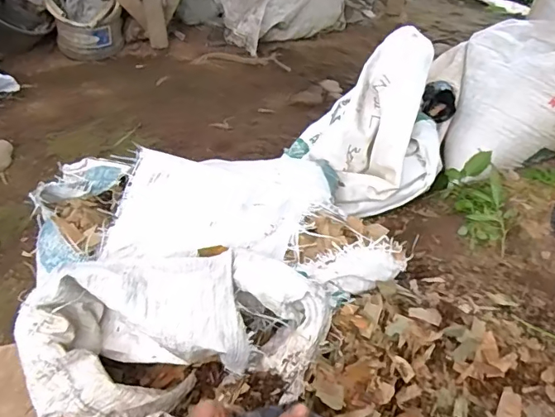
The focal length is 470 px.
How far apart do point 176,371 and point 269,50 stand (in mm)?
1397

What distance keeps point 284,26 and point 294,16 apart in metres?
0.05

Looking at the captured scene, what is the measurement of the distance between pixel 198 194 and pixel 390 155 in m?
0.47

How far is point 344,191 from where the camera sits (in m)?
1.04

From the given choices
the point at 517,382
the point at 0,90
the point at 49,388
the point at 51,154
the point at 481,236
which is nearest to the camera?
the point at 49,388

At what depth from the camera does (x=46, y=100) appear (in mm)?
1430

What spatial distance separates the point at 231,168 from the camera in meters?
0.84

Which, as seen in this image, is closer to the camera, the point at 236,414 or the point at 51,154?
the point at 236,414

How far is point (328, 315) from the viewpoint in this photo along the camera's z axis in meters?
0.65

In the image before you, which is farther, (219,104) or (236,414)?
(219,104)

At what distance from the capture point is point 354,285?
73.1 centimetres

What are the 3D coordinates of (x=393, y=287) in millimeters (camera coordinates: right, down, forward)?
(190, 129, 785)

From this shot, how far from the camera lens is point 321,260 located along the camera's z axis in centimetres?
73.4

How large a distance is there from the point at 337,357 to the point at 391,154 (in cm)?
51.9

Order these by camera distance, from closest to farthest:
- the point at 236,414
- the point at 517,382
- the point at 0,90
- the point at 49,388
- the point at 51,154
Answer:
the point at 236,414
the point at 49,388
the point at 517,382
the point at 51,154
the point at 0,90

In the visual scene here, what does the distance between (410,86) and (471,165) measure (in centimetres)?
24.7

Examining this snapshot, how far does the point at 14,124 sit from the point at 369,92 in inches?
39.18

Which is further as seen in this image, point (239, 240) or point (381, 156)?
point (381, 156)

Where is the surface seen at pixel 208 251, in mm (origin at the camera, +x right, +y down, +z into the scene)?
(-111, 67, 746)

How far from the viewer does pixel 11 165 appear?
114.0 cm

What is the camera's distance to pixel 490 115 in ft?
3.60

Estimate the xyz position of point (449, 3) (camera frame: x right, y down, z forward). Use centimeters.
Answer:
(82.9, -99.0, 227.4)

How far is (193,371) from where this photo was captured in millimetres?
712
